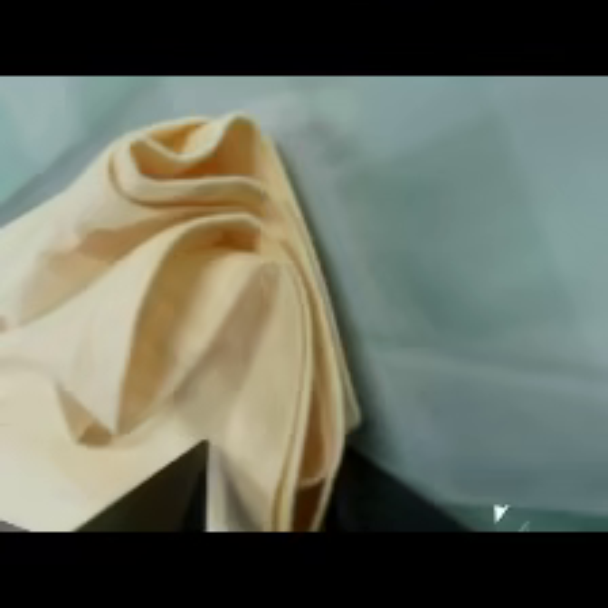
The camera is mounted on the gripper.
the point at (454, 142) distance from viewpoint = 4.5 in
the point at (324, 191) distance from viewpoint = 5.6 in
the point at (517, 408) distance from viewpoint = 5.2 in
the point at (397, 313) distance from viewpoint = 5.6 in
the point at (275, 126) distance from viewpoint = 5.6 in
the point at (427, 245) distance from viewpoint = 5.0 in
depth reading for the point at (435, 462) = 6.1 in
